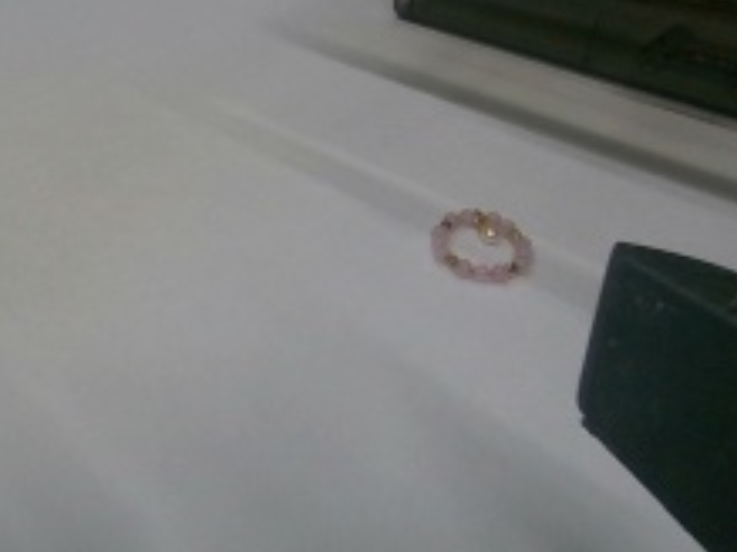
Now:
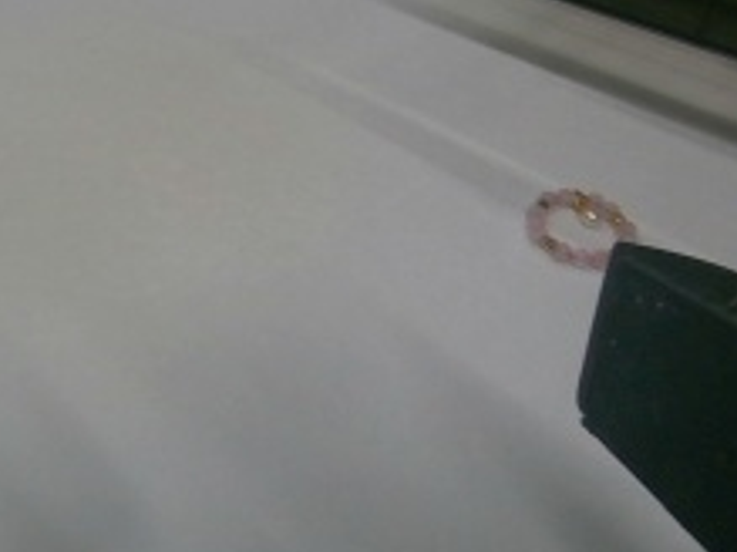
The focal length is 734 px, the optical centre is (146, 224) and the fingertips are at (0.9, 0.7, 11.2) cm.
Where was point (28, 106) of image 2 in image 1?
out of view
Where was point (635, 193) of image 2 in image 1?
[530, 210]
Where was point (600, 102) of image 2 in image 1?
[498, 129]
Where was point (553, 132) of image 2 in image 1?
[455, 158]
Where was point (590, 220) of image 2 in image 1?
[489, 237]
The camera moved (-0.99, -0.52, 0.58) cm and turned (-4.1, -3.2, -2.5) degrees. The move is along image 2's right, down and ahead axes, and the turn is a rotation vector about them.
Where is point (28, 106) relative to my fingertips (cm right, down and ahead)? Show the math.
In image 1: out of view, so can't triangulate
Depth by eye ≈ 26.2 cm
Right of the camera = (x - centre x) · depth / focal length = (28 - 146) · 26.2 / 734 = -4.2 cm
Down from the camera = (y - centre y) · depth / focal length = (106 - 224) · 26.2 / 734 = -4.2 cm
Offset = (right, down, depth) - fingertips = (-4.2, -4.2, 26.2) - (0.9, 0.7, 11.2) = (-5.1, -4.9, 15.0) cm
Between the fingers? no
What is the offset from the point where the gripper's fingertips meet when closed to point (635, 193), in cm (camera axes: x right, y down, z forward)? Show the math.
In image 1: (530, 210)
Lens distortion: small
Without the rotation = (530, 210) rotated by (4.1, 3.2, 2.5) degrees = (587, 174)
Disparity in x = 587 - 635 = -48 px
Pixels from centre = 587 - 146 = 441 px
Depth = (focal length · move right - pixels from centre · move ahead) / disparity = (734 · (-0.99) - 441 · 0.58) / (-48) = (-726.66 - 255.78) / (-48) = -982.44 / (-48) = 20.5 cm
Right of the camera = (x - centre x) · depth / focal length = (635 - 146) · 20.5 / 734 = 13.7 cm
Down from the camera = (y - centre y) · depth / focal length = (193 - 224) · 20.5 / 734 = -0.9 cm
Offset = (right, down, depth) - fingertips = (13.7, -0.9, 20.5) - (0.9, 0.7, 11.2) = (12.8, -1.6, 9.3) cm
Between the fingers? no
